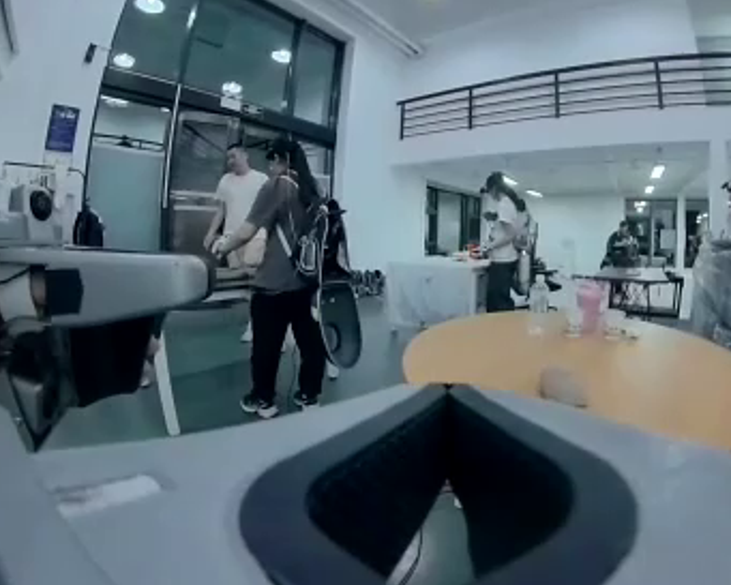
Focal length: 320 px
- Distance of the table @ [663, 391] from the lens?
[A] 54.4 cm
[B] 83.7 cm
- [A] 54.4 cm
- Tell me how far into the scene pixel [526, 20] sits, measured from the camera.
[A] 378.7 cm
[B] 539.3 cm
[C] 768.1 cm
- [A] 378.7 cm
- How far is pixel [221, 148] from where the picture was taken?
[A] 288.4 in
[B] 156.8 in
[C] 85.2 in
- [B] 156.8 in
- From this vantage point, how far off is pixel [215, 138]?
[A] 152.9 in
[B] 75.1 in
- [A] 152.9 in
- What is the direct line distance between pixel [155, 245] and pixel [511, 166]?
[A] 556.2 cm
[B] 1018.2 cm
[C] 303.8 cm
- [A] 556.2 cm
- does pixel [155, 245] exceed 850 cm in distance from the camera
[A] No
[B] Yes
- [A] No
